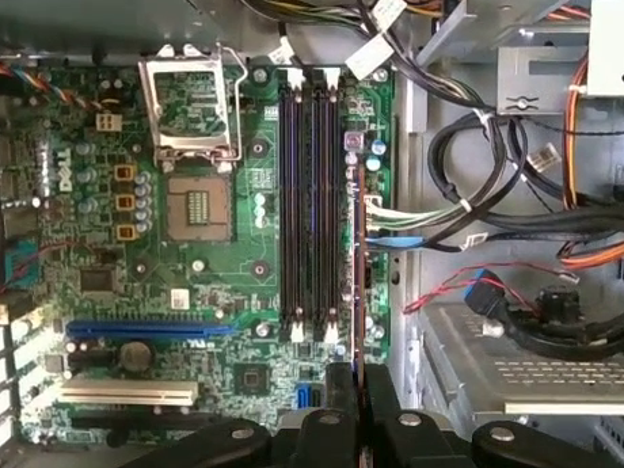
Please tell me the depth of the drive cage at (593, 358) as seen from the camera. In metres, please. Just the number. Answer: 0.242
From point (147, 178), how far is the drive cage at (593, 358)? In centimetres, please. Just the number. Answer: 25.9
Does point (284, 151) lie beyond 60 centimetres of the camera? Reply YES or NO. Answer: NO
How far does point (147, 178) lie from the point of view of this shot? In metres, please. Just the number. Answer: 0.326
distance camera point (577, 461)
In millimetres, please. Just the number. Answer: 97
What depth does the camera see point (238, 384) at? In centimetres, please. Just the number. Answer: 34.8
